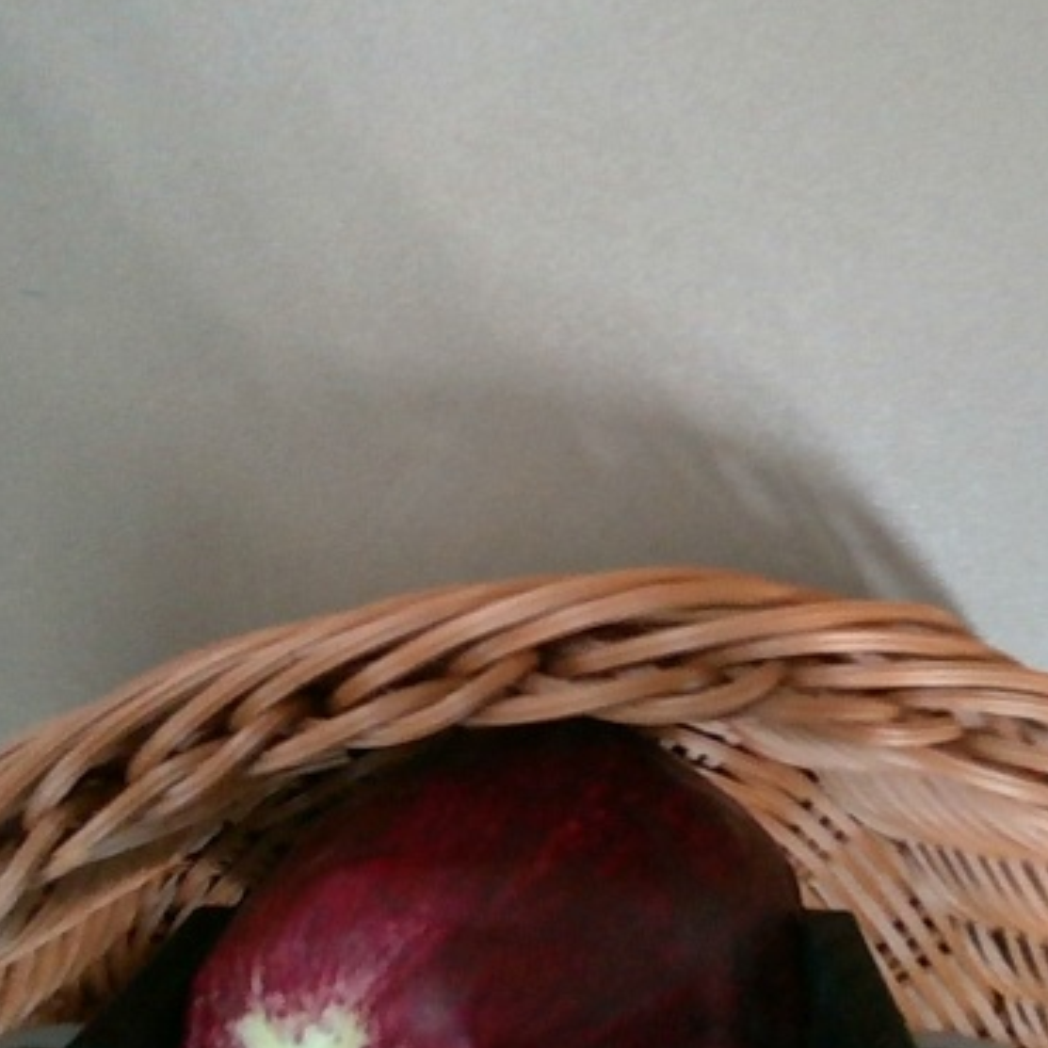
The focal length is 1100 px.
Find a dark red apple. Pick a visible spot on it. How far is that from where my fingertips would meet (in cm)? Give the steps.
Where the fingertips would meet: at (522, 985), depth ≈ 16.4 cm
Dark red apple: at (504, 1004), depth ≈ 11.5 cm
Ahead = object depth − fingertip depth = 11.5 − 16.4 = -4.9 cm
Right of the fingertips ≈ 0.1 cm
Down from the fingertips ≈ -1.7 cm
Distance = √(ahead² + right² + down²) = √((-4.9)² + 0.1² + (-1.7)²) = 5.2 cm
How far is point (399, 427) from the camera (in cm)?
17.9
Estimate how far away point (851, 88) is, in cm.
17.1
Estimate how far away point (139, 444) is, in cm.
17.6
